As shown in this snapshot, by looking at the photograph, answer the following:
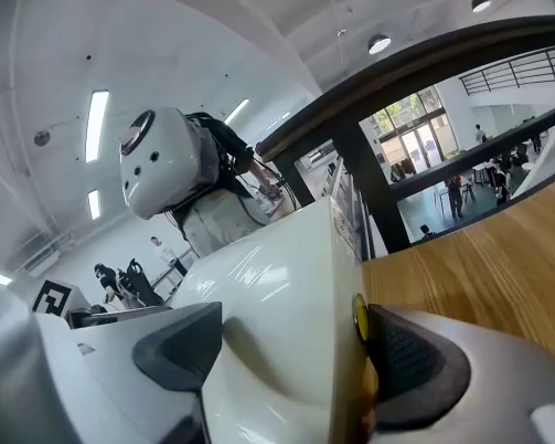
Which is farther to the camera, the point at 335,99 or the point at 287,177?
the point at 287,177

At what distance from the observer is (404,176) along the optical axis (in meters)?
5.415

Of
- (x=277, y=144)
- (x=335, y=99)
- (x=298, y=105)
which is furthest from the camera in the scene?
(x=298, y=105)

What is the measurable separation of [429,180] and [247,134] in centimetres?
546.1

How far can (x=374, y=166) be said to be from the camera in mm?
286

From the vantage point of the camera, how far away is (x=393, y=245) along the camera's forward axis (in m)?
0.349

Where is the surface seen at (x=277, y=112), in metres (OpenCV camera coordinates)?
(-0.042, -3.163, 4.321)

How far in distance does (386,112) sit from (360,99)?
7.033 meters

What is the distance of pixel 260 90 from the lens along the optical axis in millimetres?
4147

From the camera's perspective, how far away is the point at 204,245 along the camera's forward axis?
665 millimetres

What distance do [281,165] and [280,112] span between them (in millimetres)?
4980

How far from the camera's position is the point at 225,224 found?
626 mm

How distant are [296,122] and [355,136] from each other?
11.4 centimetres

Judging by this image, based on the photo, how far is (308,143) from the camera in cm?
30.2

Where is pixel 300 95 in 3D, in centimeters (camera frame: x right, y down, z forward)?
(58.7, -350.1, 395.0)

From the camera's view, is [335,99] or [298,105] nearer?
[335,99]

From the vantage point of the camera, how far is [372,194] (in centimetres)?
31.5

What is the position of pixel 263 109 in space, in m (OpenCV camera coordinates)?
(-0.463, -3.268, 4.365)

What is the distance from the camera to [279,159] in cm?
34.2

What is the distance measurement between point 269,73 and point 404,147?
5383 millimetres

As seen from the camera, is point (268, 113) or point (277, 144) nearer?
point (277, 144)

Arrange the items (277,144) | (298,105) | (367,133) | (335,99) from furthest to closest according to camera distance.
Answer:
(367,133), (298,105), (277,144), (335,99)

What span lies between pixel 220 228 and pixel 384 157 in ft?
22.950
